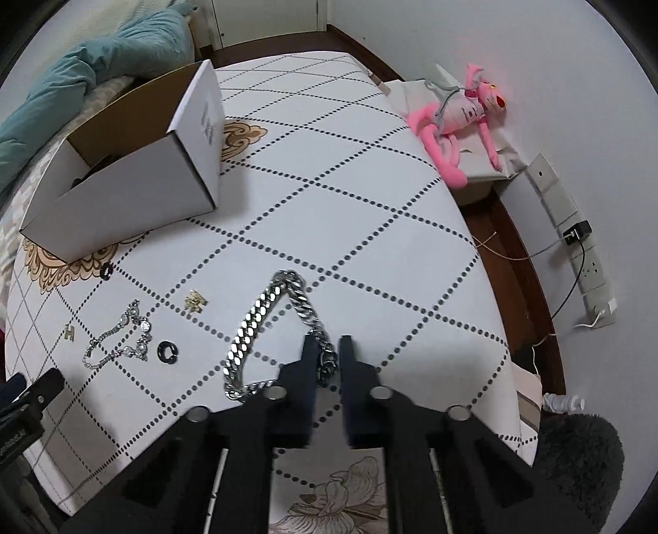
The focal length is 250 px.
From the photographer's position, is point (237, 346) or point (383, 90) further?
point (383, 90)

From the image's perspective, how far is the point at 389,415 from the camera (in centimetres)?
6.8

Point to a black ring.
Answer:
(167, 351)

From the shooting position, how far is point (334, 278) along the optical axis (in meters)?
0.141

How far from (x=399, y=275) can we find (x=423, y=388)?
0.066m

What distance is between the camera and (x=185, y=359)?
0.406 ft

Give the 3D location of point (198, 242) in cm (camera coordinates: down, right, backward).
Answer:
(-2.4, -8.4, -14.9)

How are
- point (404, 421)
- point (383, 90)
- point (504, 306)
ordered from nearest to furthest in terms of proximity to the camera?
point (404, 421)
point (383, 90)
point (504, 306)

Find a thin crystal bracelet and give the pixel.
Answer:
(119, 337)

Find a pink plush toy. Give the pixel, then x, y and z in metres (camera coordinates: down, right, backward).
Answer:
(461, 115), at (-0.422, 0.345, -0.486)

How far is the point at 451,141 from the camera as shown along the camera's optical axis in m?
0.532

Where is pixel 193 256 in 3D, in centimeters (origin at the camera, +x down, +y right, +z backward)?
(-1.4, -8.5, -14.6)

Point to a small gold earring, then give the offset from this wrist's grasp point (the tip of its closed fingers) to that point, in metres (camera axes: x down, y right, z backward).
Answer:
[195,301], offset (-0.023, -0.078, -0.006)

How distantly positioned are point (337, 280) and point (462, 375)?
0.091 metres

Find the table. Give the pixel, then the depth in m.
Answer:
(370, 230), 0.152 m

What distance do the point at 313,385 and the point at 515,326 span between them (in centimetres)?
71.3

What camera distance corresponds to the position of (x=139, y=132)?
164 mm

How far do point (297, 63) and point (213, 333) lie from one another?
0.333 meters

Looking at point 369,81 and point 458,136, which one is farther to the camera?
point 458,136

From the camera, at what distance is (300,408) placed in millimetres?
76

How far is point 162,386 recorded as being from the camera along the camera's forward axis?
117 mm

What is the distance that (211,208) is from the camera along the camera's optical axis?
0.501ft

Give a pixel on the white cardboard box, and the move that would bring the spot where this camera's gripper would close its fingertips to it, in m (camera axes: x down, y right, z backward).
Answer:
(136, 197), offset (-0.087, -0.119, 0.011)
